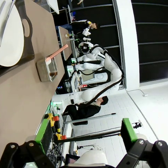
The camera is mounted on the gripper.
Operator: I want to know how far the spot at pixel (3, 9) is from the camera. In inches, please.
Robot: 11.7
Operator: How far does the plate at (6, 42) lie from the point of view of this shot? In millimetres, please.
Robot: 332
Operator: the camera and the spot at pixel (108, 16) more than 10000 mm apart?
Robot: no
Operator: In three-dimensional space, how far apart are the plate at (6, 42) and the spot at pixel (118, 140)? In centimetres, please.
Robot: 308.4
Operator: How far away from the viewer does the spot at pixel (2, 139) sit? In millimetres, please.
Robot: 262
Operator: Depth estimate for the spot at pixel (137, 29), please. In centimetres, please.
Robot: 430.4
